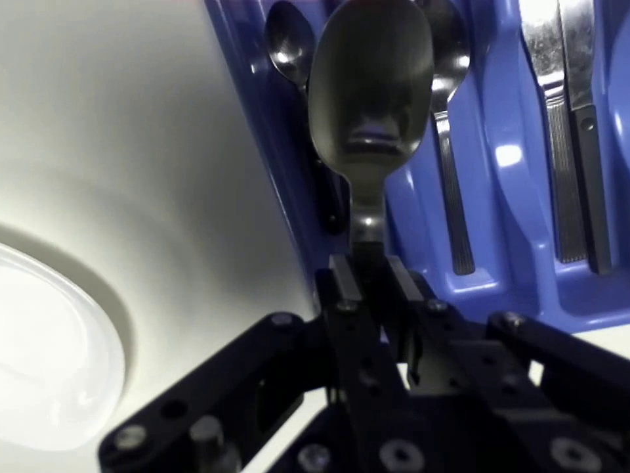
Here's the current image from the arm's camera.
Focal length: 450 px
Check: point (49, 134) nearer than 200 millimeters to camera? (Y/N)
N.
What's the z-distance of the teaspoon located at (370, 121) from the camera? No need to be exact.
158 millimeters.
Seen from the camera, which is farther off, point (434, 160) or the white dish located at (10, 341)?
The white dish located at (10, 341).
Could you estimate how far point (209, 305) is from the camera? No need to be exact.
359 millimeters.
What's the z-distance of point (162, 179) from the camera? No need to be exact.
315 millimeters.
